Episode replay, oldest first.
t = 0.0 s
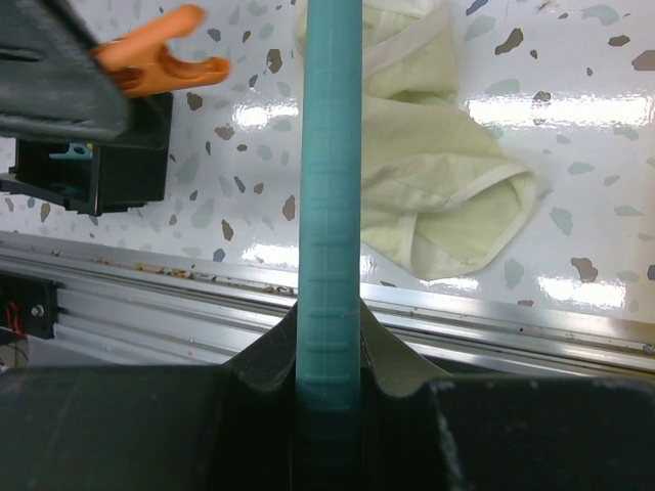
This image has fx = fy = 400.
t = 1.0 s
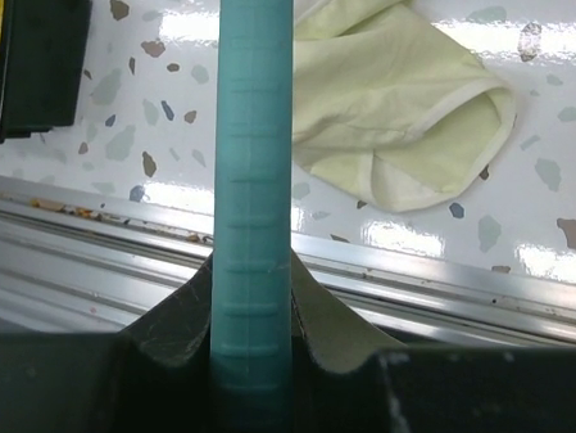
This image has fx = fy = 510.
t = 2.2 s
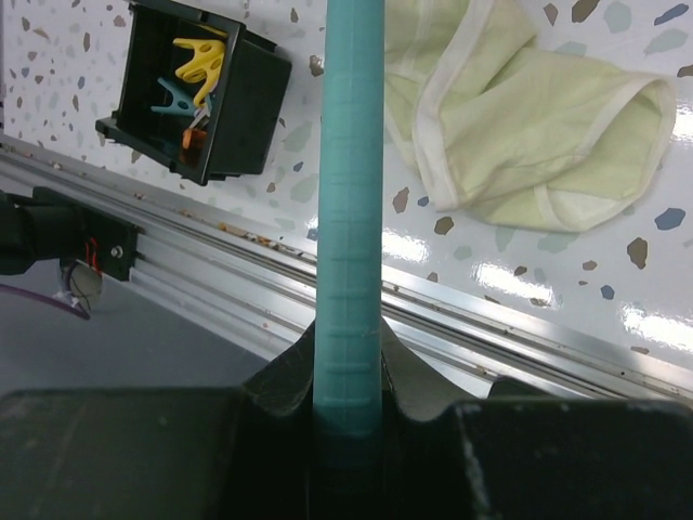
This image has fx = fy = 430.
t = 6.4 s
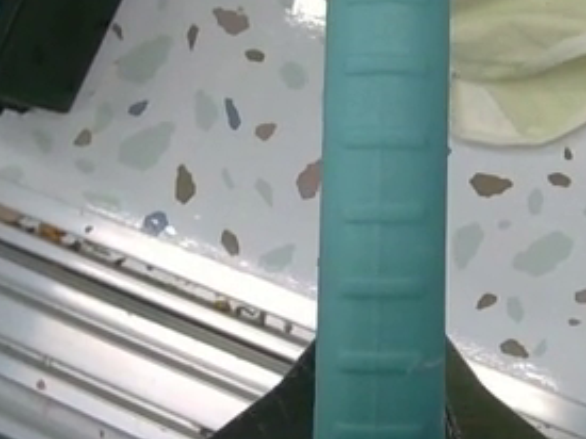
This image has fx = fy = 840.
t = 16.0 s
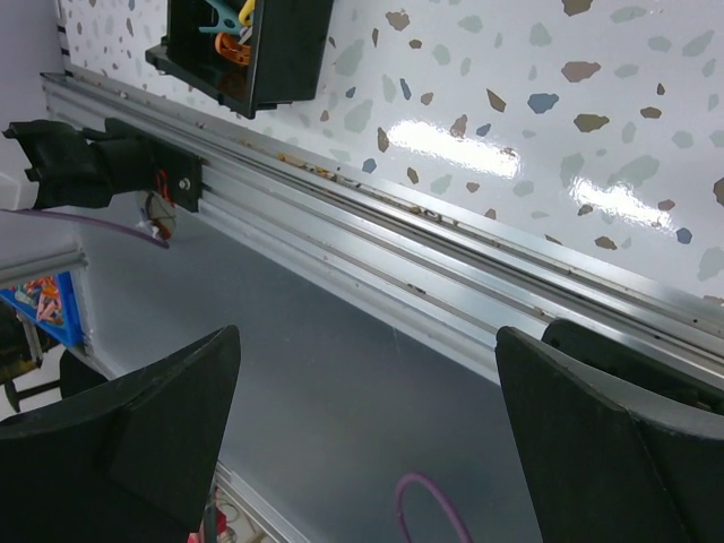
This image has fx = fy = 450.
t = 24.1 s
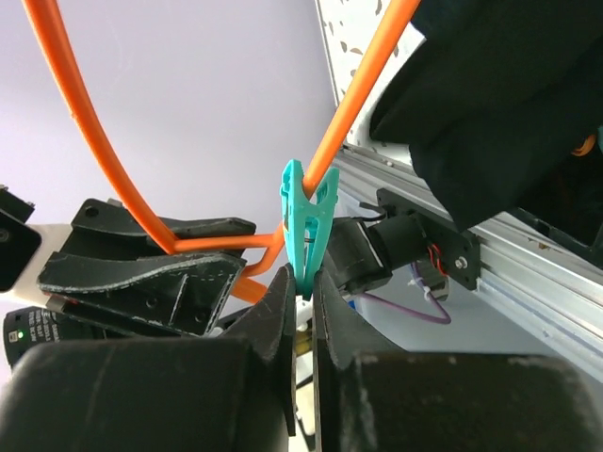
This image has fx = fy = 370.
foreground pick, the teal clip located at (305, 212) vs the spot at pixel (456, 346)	teal clip located at (305, 212)
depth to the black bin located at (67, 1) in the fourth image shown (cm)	41.0
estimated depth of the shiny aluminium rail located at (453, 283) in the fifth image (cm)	36.1
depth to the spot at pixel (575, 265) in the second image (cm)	29.1
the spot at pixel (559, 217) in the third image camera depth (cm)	28.6
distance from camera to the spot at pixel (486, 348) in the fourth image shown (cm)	38.1
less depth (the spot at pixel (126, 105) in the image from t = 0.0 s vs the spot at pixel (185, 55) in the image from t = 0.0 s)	spot at pixel (126, 105) in the image from t = 0.0 s
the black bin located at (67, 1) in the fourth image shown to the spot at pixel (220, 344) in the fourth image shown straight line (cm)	18.0
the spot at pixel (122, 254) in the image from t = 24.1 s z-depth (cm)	22.7
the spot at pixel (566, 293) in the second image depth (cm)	29.5
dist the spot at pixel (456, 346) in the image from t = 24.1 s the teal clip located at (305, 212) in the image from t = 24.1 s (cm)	45.4
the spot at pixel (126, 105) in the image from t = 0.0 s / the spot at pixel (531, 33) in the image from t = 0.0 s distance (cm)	24.7
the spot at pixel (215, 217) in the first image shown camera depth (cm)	36.6
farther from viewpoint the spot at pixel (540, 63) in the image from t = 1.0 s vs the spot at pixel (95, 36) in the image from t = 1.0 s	spot at pixel (95, 36) in the image from t = 1.0 s
